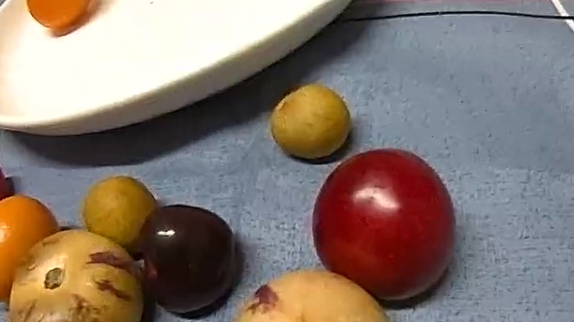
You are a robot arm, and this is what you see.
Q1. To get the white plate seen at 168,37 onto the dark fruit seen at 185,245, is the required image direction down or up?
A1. down

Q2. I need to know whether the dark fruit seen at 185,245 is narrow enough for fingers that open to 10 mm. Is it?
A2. Nope.

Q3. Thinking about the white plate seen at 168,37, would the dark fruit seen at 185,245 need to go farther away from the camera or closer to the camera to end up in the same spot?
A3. farther

